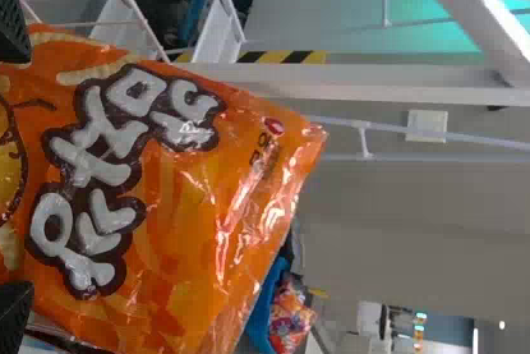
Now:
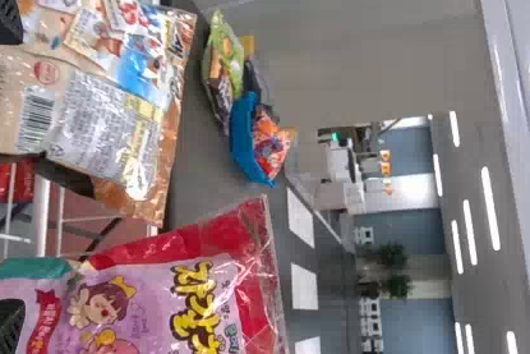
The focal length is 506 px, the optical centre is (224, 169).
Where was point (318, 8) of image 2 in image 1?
[377, 183]
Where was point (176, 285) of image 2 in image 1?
out of view
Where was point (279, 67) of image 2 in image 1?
[320, 232]
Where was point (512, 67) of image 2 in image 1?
out of view
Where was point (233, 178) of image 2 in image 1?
[237, 353]
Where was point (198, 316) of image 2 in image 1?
out of view
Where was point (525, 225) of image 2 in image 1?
out of view
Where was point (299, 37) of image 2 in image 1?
[349, 209]
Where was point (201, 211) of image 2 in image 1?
out of view
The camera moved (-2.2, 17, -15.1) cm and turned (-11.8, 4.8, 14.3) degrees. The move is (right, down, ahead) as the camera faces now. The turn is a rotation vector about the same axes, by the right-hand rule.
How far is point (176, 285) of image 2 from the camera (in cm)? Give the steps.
In image 1: out of view, so can't triangulate
Depth by eye ≈ 29.1 cm
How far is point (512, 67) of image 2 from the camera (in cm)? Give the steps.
In image 1: out of view, so can't triangulate
Depth by eye ≈ 31.5 cm
